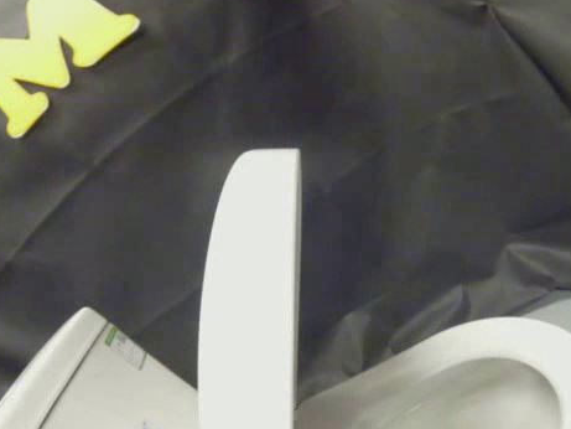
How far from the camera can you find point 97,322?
1.608 ft

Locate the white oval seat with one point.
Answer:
(555, 419)

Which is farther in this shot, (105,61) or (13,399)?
(105,61)

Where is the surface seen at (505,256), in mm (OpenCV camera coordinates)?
(626, 103, 1012)

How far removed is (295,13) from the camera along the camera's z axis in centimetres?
81.1

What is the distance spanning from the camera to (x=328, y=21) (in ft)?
2.71

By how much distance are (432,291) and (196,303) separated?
658mm

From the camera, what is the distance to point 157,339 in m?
0.99

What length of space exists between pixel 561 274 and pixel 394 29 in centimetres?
83.7

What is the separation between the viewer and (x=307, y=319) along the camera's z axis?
3.487 ft

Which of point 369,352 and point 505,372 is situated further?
point 369,352

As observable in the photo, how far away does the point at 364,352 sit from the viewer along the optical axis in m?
1.12

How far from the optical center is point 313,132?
912 mm

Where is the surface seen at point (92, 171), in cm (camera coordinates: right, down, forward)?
(-44.1, -13.6, 84.9)

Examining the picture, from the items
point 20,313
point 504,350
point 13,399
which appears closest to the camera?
point 13,399

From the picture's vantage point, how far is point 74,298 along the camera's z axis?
920 millimetres

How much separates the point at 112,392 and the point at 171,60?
2.490 feet

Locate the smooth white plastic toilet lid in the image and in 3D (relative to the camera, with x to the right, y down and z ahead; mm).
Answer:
(248, 301), at (-14, 36, 141)

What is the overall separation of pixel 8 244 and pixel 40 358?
65.7 centimetres
